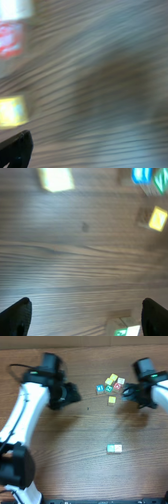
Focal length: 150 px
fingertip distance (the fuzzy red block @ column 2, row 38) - 128 millimeters.
